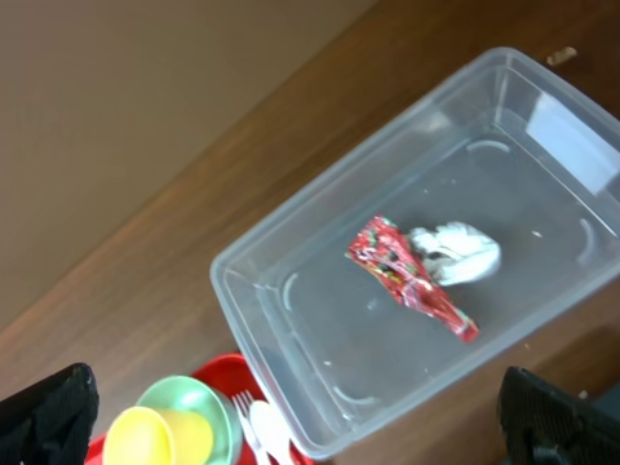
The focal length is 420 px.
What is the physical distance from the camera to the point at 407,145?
0.380 metres

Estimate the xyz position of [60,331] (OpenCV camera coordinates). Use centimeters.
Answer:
(-32.9, 13.0, 53.8)

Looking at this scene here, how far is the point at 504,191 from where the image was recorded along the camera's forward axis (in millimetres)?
402

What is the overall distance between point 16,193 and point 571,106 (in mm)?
521

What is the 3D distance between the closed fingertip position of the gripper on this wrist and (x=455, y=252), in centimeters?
31.2

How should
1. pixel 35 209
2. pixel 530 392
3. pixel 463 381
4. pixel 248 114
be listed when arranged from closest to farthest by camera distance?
pixel 530 392
pixel 463 381
pixel 35 209
pixel 248 114

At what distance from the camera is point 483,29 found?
46.0 cm

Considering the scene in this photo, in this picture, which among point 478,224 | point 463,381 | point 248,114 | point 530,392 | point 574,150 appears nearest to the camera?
point 530,392

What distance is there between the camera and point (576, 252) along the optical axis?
1.210ft

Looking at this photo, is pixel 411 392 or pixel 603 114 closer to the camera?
pixel 603 114

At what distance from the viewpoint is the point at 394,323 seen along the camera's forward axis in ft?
1.318

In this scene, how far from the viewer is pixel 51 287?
0.563 meters

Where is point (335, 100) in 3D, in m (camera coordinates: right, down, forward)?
(0.029, -0.157, 0.497)

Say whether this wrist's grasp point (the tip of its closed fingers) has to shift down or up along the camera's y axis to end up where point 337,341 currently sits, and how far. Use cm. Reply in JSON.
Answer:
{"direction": "down", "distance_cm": 7.3}

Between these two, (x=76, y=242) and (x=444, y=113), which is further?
(x=76, y=242)

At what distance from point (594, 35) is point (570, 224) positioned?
7.83 inches

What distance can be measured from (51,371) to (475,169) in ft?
1.843

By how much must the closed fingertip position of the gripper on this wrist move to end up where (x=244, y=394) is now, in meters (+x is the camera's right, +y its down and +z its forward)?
(-0.064, 0.132, 0.334)

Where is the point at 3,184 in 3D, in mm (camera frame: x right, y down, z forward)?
(-313, -49, 414)

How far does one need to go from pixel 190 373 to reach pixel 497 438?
30.9 centimetres

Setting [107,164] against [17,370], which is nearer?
[107,164]

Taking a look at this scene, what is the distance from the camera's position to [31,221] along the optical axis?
1.537 feet

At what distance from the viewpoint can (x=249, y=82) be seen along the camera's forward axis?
0.493 m

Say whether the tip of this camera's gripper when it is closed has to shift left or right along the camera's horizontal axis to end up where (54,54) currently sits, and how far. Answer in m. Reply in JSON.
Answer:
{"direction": "left", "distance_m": 0.216}

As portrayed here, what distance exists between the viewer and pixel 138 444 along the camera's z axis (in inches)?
14.18

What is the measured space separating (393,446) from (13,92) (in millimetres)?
458

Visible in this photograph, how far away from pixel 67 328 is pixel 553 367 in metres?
0.550
